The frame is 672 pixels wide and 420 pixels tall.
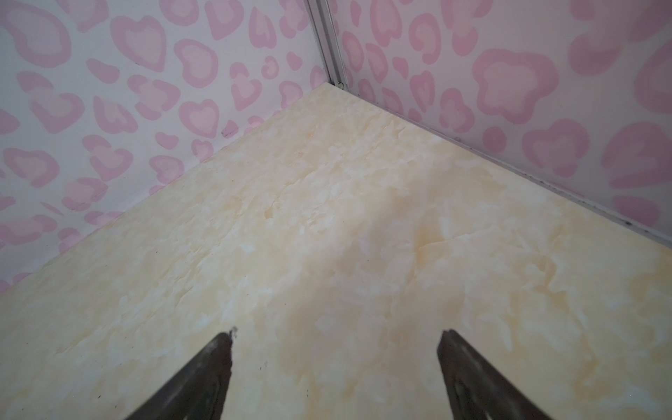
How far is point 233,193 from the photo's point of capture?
15.00 inches

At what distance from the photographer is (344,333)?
207 millimetres

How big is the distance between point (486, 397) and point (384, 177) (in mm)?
252

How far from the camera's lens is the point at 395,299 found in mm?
211

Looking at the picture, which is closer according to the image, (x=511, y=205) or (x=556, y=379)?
(x=556, y=379)

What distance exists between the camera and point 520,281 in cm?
18.9

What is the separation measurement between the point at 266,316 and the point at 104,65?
45.1cm

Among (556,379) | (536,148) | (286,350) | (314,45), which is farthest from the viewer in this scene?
(314,45)

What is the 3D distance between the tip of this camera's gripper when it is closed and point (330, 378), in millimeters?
123

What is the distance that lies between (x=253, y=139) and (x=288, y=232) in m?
0.26

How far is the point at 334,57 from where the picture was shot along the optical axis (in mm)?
515

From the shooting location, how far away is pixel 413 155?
30.6 centimetres

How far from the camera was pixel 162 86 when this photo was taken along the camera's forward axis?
1.373 ft

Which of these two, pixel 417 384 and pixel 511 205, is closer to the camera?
pixel 417 384

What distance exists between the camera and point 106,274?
1.181ft

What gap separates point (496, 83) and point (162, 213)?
0.53m

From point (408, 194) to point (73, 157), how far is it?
560 mm

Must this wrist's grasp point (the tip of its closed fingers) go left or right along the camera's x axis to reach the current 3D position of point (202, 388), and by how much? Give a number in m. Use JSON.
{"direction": "left", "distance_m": 0.040}

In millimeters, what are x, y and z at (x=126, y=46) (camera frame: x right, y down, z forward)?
(-330, -244, 373)

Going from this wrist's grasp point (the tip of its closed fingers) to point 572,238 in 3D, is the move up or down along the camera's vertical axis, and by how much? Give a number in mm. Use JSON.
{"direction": "up", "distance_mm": 29}

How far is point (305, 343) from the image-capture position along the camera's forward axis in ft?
0.70

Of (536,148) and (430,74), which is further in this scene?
(430,74)

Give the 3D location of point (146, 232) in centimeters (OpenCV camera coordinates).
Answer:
(-31.4, 3.4, 39.3)

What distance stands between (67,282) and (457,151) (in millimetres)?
613

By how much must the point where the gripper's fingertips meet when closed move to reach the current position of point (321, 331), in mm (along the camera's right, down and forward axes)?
(-11, 52, 120)

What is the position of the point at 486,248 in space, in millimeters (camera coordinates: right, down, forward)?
(138, 32, 213)

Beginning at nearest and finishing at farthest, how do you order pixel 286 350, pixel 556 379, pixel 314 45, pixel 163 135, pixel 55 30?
pixel 556 379
pixel 286 350
pixel 55 30
pixel 163 135
pixel 314 45
